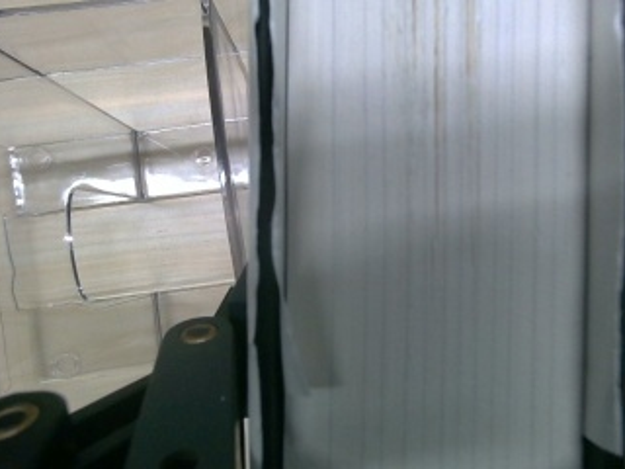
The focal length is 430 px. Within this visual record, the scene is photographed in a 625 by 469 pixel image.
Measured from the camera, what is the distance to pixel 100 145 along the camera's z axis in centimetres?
25.9

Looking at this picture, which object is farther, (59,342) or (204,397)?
(59,342)

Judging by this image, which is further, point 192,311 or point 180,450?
point 192,311

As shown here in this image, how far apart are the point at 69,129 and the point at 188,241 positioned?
9.6 centimetres

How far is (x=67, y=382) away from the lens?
25.9cm

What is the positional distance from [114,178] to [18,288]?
85mm

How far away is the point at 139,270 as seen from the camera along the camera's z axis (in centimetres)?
25.9

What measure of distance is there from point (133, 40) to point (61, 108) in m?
0.13

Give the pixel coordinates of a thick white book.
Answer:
[446,235]

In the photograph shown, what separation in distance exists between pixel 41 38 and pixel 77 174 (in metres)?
0.12

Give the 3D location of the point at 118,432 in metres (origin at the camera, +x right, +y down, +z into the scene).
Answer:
(-0.030, 0.031, 0.068)

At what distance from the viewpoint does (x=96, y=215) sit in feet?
0.85

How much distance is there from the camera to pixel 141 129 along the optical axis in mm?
259

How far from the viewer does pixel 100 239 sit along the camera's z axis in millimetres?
259

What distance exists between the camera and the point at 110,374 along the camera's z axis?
0.848ft

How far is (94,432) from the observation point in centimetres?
6.6

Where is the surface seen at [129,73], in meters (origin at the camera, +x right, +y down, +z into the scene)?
(-0.108, -0.096, 0.259)

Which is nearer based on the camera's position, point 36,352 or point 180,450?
point 180,450
